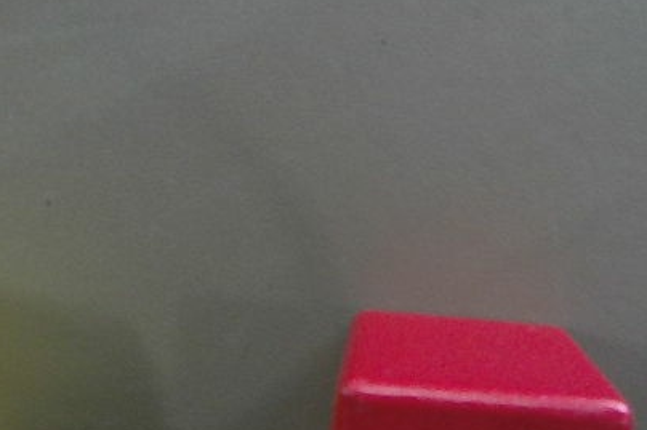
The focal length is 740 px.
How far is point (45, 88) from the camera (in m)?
0.169
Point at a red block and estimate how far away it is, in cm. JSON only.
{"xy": [457, 410], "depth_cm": 12.3}
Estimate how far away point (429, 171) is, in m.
0.172
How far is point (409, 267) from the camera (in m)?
0.171
